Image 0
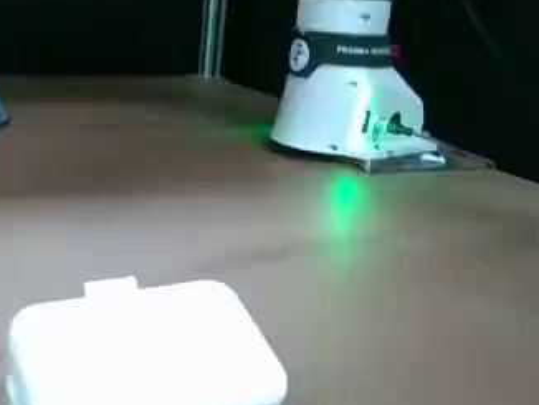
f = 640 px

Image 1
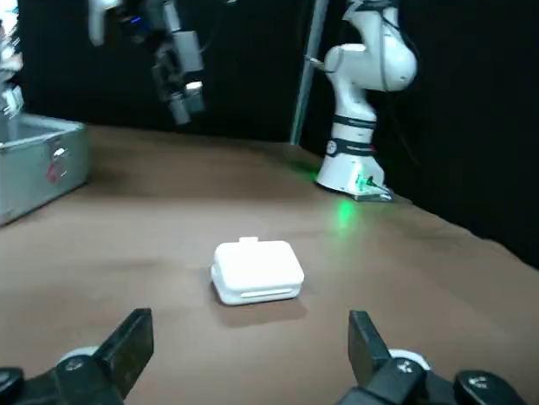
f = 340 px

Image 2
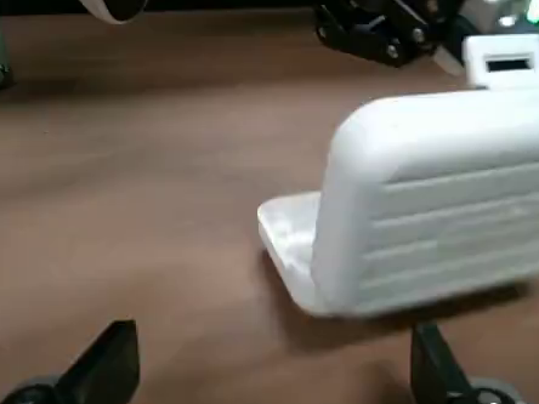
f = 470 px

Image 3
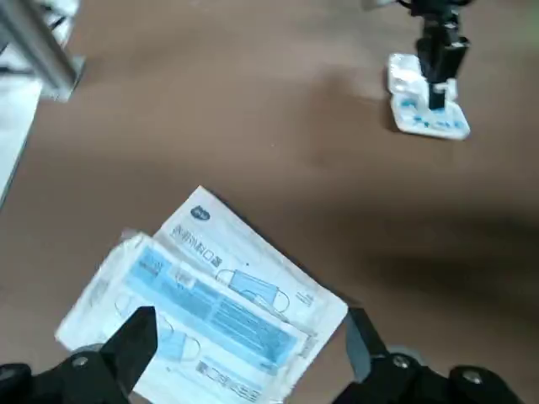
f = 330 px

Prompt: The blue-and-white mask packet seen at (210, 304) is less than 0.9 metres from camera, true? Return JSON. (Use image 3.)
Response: {"answer": true}

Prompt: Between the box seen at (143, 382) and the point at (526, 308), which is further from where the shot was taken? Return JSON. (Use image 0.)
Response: {"answer": "point at (526, 308)"}

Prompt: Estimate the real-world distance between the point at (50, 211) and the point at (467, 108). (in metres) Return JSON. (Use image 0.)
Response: {"answer_m": 0.566}

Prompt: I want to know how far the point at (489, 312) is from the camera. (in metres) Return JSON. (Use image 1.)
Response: {"answer_m": 0.483}

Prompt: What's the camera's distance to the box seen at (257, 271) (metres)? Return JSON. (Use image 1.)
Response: {"answer_m": 0.414}

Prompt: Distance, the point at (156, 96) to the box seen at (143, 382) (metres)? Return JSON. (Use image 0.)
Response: {"answer_m": 0.949}

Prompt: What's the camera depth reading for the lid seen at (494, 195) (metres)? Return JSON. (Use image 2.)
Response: {"answer_m": 0.128}

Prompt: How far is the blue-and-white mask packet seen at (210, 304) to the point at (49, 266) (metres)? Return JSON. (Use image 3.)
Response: {"answer_m": 0.203}

